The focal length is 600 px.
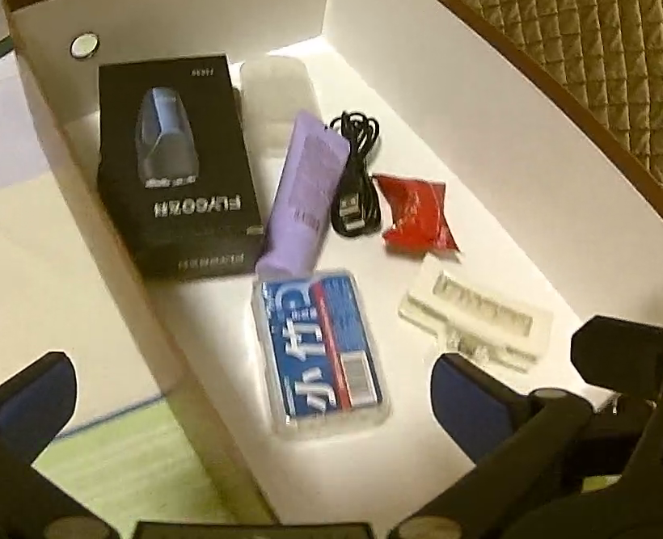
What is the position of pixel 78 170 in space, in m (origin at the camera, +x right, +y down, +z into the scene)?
(-0.104, -0.040, 0.231)

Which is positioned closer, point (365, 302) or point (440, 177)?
point (365, 302)

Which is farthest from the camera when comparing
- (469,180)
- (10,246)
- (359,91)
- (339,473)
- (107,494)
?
(359,91)

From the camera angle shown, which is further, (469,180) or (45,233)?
(469,180)

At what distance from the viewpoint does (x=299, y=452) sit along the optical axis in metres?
0.299

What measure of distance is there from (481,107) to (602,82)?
37.5 centimetres

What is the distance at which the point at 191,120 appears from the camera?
12.59 inches

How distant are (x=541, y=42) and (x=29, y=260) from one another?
0.638m

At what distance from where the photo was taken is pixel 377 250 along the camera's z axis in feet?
1.226

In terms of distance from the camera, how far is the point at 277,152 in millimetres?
399

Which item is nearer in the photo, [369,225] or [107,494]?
[107,494]

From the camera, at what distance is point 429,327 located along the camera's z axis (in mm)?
339

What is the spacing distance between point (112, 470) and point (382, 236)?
8.34 inches

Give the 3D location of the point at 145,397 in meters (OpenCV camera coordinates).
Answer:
(-0.097, 0.069, 0.303)

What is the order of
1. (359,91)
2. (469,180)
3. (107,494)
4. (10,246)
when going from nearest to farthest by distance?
(107,494) < (10,246) < (469,180) < (359,91)

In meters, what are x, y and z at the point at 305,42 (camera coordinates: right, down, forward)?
(-0.019, -0.183, 0.464)

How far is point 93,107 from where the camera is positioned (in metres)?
0.384

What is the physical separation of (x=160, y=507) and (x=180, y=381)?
0.103 m

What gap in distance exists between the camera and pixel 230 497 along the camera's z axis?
253 millimetres

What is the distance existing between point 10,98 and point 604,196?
0.410 meters

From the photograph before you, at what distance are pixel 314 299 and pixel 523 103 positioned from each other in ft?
0.547

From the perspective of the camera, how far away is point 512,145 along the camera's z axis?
35.8cm

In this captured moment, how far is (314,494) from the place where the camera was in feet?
0.949
